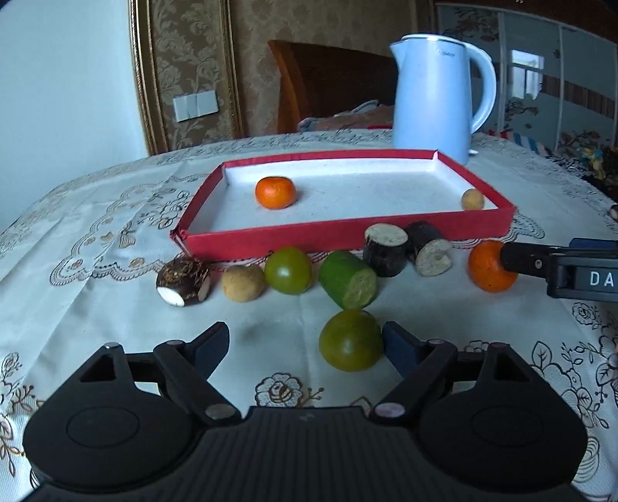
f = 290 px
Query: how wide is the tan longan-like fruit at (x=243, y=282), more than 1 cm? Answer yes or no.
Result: yes
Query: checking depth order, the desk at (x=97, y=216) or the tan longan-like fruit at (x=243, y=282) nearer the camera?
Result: the tan longan-like fruit
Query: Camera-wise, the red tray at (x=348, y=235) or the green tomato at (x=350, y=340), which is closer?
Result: the green tomato
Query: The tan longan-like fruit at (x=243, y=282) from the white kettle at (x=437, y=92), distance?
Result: 43.0 cm
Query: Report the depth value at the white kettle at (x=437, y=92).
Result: 38.3 cm
